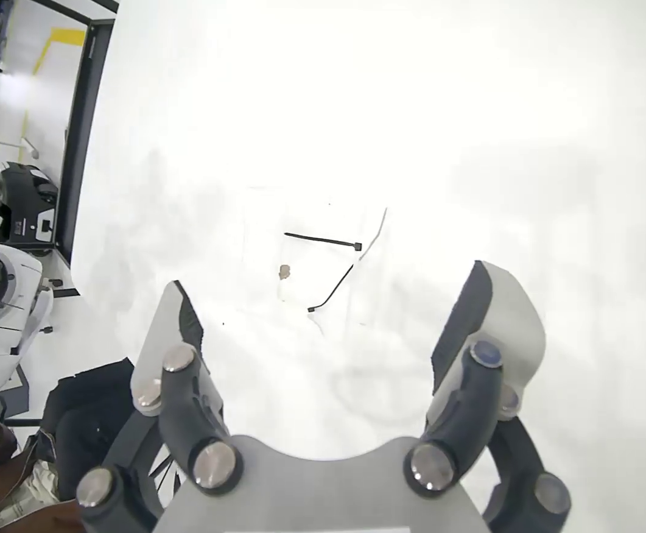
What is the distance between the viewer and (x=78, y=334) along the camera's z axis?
180.5cm

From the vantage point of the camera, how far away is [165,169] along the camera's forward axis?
32.9cm

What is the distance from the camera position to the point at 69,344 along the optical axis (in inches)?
74.17

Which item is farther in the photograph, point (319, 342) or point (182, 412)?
point (319, 342)

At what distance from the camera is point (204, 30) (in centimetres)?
28.6

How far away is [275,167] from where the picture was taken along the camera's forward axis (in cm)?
24.7

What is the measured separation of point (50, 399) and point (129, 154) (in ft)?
2.87

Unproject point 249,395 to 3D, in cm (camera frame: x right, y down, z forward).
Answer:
(-7.0, 12.2, 28.2)

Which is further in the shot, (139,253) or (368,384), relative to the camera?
(139,253)

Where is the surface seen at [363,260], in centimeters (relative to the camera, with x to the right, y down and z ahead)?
(2.7, -0.2, 21.1)

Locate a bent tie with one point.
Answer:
[332,292]

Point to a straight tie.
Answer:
(323, 239)

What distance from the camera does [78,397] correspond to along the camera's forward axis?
0.82m

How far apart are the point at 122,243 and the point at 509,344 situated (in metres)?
0.45

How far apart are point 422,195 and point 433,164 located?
20mm

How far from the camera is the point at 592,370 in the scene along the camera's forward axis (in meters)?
0.14

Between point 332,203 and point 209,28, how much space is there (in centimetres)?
24.2

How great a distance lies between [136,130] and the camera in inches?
14.16

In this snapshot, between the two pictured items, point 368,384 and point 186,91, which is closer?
point 368,384
